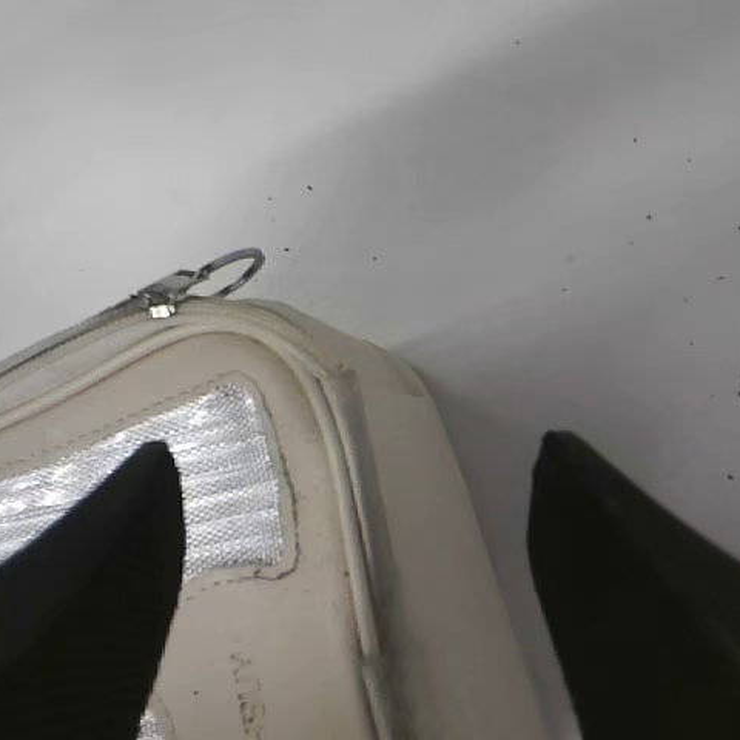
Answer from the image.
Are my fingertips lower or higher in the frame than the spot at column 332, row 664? higher
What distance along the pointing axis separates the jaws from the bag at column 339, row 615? ~1.3 inches
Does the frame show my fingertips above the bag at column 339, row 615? yes
